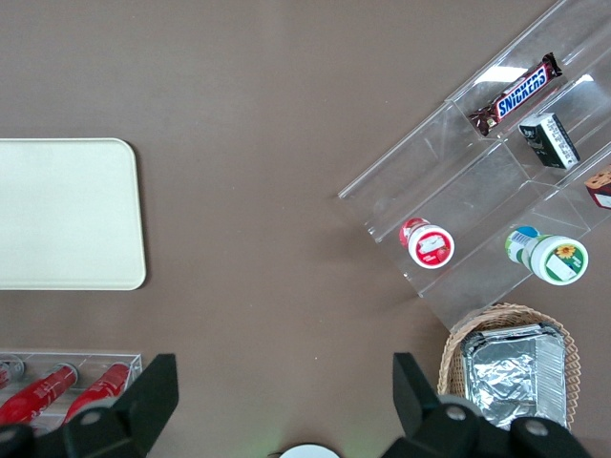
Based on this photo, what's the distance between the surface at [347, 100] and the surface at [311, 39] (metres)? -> around 0.10m
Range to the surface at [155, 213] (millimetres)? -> around 617mm
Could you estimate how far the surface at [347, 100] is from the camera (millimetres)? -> around 574mm
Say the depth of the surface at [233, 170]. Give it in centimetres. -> around 60cm
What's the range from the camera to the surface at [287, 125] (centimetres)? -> around 58cm
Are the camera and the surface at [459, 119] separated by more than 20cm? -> yes
